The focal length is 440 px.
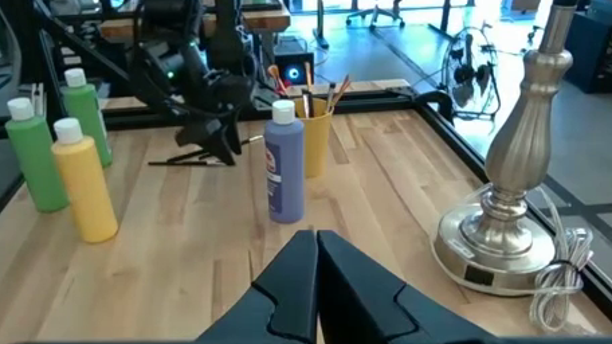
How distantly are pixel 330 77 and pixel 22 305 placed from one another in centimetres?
305.8

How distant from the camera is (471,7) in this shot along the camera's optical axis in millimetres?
4393

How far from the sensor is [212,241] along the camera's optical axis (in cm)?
55.9

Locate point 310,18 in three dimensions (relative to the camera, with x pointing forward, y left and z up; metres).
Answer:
(4.429, -0.041, 1.543)

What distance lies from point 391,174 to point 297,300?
2.123 feet

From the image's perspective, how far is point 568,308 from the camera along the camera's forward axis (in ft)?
1.47

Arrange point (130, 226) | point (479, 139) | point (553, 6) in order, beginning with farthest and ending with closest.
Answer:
point (479, 139) → point (130, 226) → point (553, 6)

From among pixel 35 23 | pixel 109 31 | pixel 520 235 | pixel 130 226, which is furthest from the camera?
pixel 109 31

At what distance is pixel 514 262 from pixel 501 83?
2.93m

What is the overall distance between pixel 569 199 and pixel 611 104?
1432 millimetres

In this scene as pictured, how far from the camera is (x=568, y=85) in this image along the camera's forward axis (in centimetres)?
339.6

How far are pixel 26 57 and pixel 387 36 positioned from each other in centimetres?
399.2

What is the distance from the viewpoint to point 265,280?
0.252 feet

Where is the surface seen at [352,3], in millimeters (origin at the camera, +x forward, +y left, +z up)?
(4473, -461, 1700)

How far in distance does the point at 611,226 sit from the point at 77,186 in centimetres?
212.1

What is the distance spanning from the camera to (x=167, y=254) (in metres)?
0.54

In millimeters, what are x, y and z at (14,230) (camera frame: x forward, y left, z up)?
(576, 403, -80)

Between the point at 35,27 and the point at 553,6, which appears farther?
the point at 35,27

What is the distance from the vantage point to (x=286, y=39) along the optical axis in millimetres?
2353

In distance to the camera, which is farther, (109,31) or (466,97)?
(466,97)

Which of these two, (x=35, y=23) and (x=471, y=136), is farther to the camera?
(x=471, y=136)

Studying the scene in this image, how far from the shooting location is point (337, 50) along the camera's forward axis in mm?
3973

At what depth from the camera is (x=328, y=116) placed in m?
0.65
